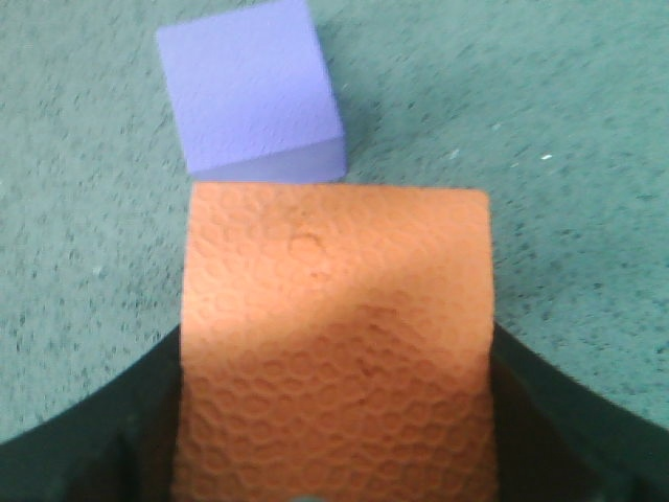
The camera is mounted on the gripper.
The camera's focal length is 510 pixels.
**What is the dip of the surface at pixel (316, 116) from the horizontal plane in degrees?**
2

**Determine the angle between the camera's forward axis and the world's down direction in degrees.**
7

